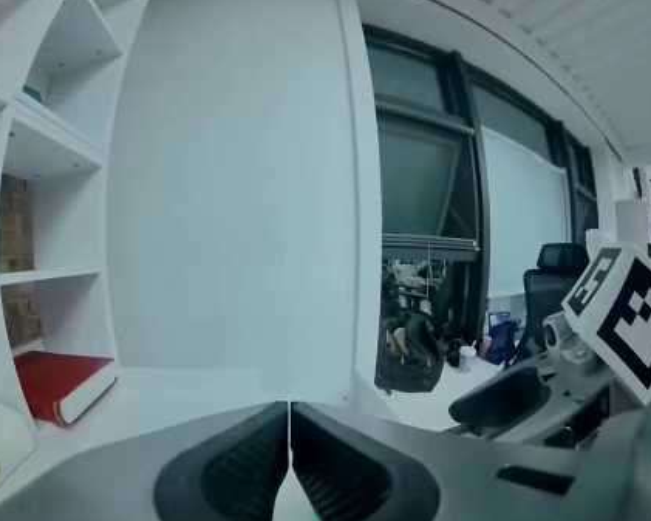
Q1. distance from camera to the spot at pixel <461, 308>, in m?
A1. 1.568 m

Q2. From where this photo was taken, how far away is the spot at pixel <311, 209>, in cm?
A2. 86.3 cm

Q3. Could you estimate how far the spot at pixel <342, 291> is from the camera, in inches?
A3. 35.4 in

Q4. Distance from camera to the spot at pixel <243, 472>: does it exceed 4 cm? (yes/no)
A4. yes

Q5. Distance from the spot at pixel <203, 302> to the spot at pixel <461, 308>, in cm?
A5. 164.2 cm

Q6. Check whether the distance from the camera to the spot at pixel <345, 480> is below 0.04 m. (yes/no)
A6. no

